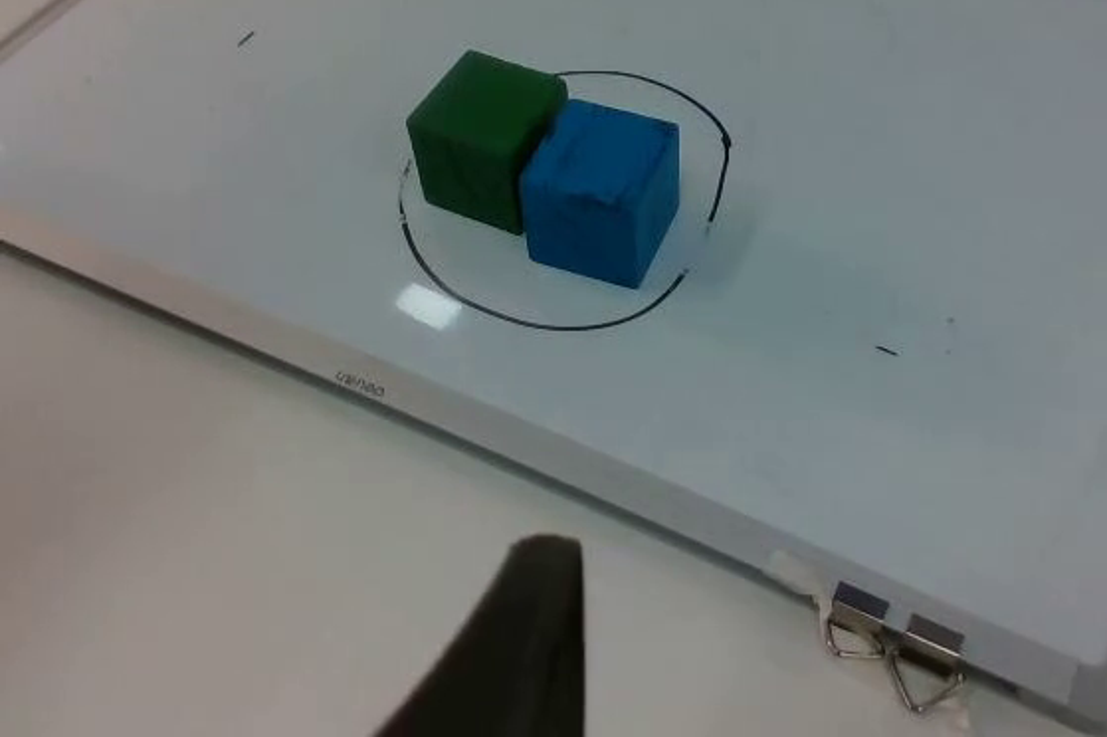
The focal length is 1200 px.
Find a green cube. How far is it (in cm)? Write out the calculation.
Position in the image: (480, 139)
Endpoints: (452, 211), (503, 63)
Apparent size = sqrt((503 - 452)**2 + (211 - 63)**2) = 157 px
True size ~ 6.5 cm
Depth = focal length * true size / apparent size = 1200 * 6.5 / 157 = 49.7 cm
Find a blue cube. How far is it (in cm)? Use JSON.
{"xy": [601, 191], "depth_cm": 45.3}
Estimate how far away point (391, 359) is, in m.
0.471
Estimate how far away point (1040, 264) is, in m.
0.487
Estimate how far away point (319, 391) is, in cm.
46.6
